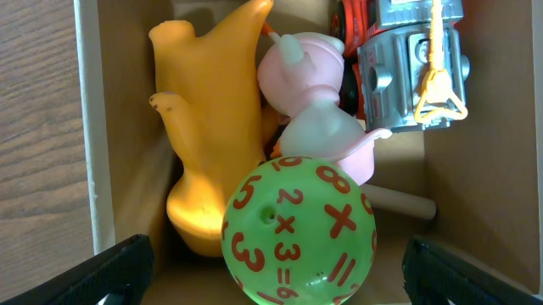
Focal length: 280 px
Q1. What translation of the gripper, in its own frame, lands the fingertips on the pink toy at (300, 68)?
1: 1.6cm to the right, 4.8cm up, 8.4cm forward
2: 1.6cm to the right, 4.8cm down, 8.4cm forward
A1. 1

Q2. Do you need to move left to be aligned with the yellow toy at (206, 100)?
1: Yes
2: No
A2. 1

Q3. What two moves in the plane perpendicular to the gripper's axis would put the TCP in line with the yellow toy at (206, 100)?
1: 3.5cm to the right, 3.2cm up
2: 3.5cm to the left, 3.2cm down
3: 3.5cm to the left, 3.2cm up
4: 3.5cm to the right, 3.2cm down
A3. 3

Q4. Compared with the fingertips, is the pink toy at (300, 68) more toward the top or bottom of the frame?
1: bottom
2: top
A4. 2

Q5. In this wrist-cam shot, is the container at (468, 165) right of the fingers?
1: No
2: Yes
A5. 2

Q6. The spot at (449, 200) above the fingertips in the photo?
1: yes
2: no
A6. 1

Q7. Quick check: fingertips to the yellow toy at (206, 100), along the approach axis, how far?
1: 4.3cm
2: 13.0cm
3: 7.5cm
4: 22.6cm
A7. 3

